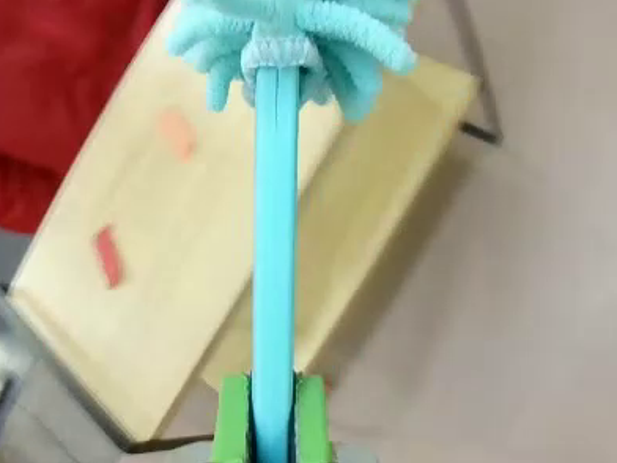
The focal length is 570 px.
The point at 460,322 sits 63.1 cm from the camera.
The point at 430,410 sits 61.9 cm from the camera.
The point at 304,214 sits 56.0 cm from the camera.
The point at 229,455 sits 11.6 cm from the camera.
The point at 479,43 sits 70.5 cm from the camera.
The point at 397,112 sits 54.7 cm from the camera.
